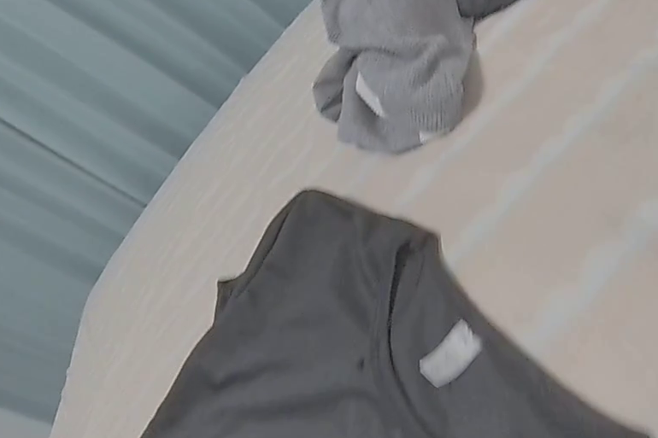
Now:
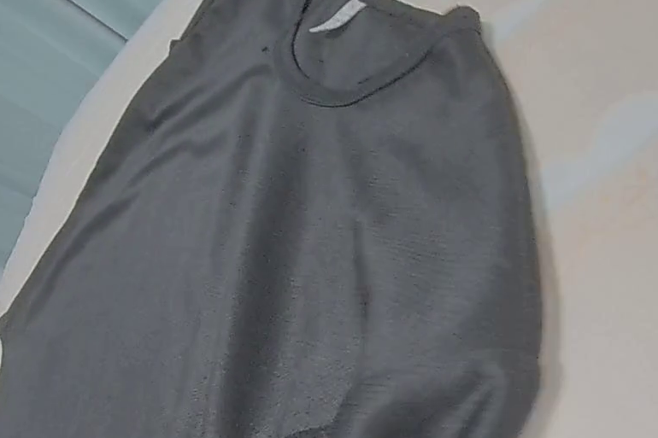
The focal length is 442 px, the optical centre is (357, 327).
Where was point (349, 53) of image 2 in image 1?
[480, 416]
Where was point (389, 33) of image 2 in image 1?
[531, 412]
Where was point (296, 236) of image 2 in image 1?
out of view
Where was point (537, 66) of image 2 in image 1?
out of view
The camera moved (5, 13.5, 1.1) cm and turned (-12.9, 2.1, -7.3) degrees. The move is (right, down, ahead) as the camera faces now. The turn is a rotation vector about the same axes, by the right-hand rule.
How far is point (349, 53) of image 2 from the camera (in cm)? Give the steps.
In image 1: (480, 416)
Lens distortion: too large to triangulate
Estimated depth ≈ 19.4 cm
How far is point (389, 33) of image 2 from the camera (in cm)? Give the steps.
In image 1: (531, 412)
Lens distortion: too large to triangulate
Estimated depth ≈ 17.9 cm
